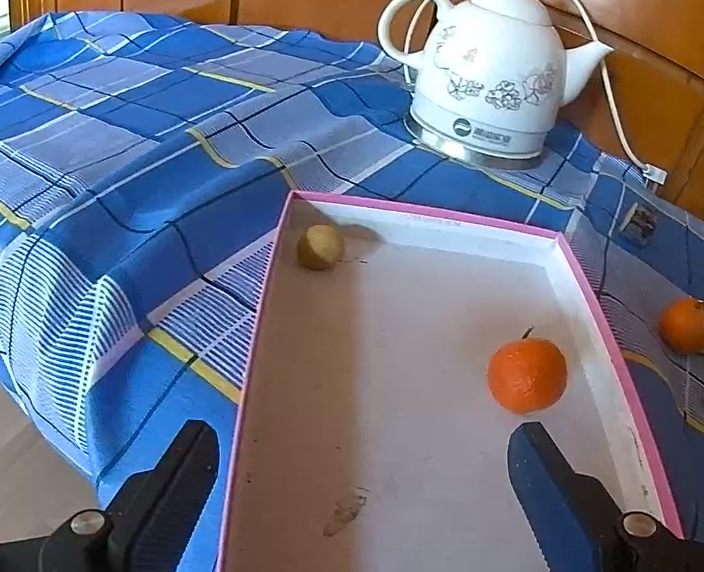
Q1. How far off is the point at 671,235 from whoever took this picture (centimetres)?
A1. I'd say 41.9 centimetres.

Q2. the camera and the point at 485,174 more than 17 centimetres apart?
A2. Yes

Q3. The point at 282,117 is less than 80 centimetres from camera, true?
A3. Yes

